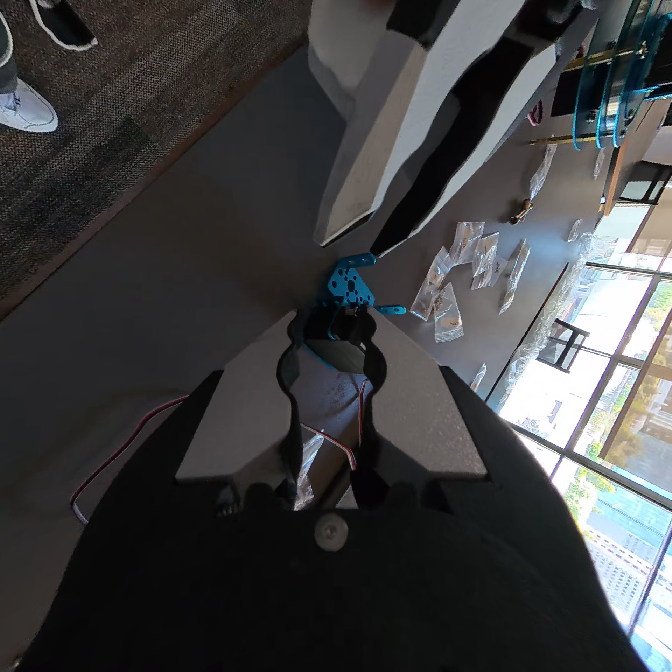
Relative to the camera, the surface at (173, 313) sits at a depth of 12.8 cm.
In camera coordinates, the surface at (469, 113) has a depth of 11.9 cm.
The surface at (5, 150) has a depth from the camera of 71.3 cm.
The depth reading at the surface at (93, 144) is 81.0 cm.
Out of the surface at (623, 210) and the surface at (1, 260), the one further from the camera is the surface at (623, 210).
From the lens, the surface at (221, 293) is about 13.9 cm away.
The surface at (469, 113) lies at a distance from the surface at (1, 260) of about 116.6 cm.
